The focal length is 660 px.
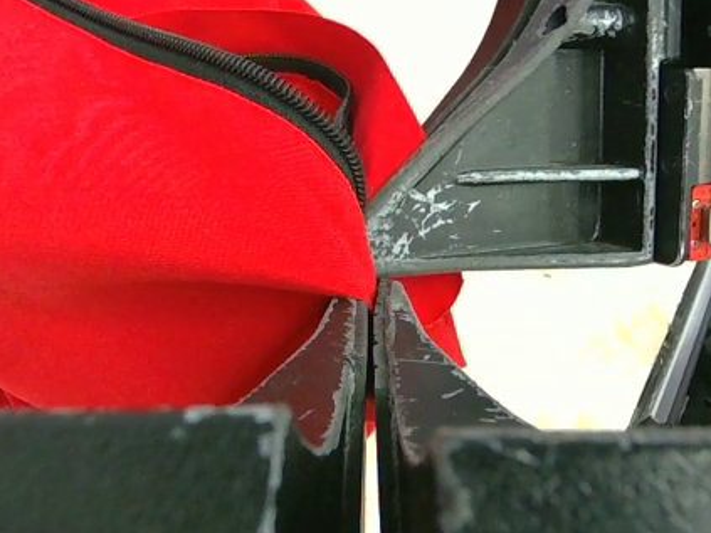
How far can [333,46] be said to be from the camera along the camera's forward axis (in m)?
0.177

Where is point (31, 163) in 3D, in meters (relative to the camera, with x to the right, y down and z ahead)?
(-0.069, -0.022, 0.139)

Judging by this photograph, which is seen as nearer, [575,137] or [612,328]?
[575,137]

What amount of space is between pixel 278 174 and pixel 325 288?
2.6 cm

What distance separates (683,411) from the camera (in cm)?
39.2

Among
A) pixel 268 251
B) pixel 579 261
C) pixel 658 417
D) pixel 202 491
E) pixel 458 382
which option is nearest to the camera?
pixel 202 491

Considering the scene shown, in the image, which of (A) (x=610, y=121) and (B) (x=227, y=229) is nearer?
(B) (x=227, y=229)

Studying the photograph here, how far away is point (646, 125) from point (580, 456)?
149 millimetres

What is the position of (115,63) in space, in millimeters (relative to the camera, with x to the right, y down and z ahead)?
(-55, -46, 147)

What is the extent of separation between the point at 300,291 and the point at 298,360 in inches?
1.47

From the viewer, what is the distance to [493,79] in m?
0.160

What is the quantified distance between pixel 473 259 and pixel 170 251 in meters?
0.073

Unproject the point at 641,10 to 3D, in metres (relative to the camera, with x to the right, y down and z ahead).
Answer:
(0.071, -0.064, 0.157)

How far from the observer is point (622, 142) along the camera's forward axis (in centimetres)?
16.8

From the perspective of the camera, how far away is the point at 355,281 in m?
0.136

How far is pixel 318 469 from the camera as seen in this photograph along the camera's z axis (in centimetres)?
4.6

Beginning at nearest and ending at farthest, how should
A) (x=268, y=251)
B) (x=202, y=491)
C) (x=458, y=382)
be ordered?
(x=202, y=491) < (x=458, y=382) < (x=268, y=251)

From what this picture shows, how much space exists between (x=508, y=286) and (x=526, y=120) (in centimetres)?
26.1

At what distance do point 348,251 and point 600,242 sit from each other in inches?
3.05

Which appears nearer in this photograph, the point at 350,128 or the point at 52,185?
the point at 52,185

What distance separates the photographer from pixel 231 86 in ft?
0.477

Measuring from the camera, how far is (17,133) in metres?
0.142

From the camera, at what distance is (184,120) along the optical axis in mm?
142
